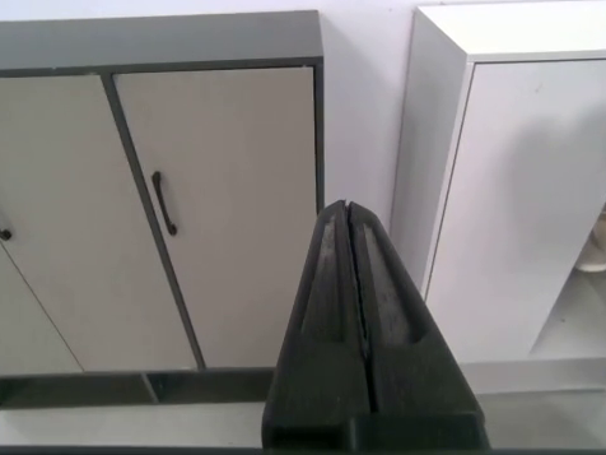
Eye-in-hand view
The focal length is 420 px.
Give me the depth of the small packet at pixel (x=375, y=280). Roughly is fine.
I don't see a small packet.

Locate a white door and estimate the distance from the camera (mm).
(x=544, y=217), 604mm

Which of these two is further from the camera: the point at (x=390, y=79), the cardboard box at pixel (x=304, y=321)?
I'd need a view that shows the cardboard box, and this one doesn't.

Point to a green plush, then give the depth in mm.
I'd need a view that shows the green plush, and this one doesn't.

